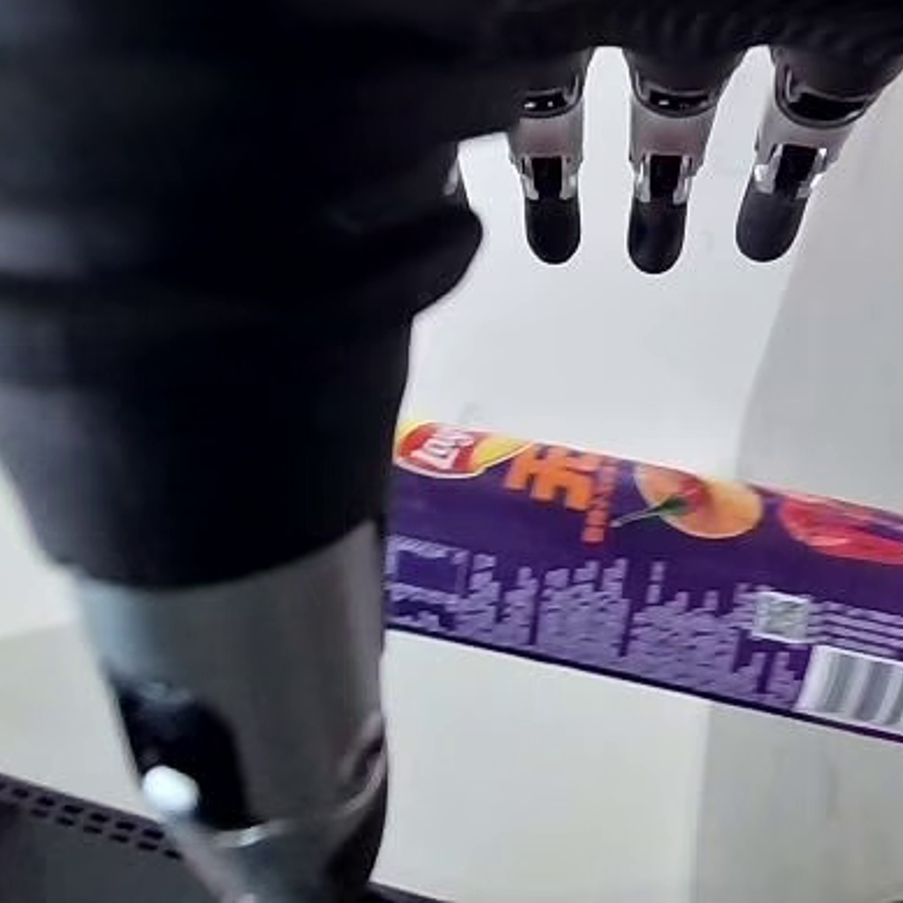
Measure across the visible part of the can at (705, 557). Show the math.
True span ≈ 5.3 cm
Opposite edges: (680, 690), (721, 480)
Span in pixels = √((721 - 680)² + (690 - 480)²) = 214 px
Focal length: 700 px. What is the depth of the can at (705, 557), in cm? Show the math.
Depth = focal length · true span / span in pixels = 700 · 5.3 / 214 = 17.3 cm
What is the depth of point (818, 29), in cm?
8.0
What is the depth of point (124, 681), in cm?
6.6
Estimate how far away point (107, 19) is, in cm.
4.1
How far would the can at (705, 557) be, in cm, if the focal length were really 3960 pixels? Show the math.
Depth = focal length · true span / span in pixels = 3960 · 5.3 / 214 = 98.1 cm
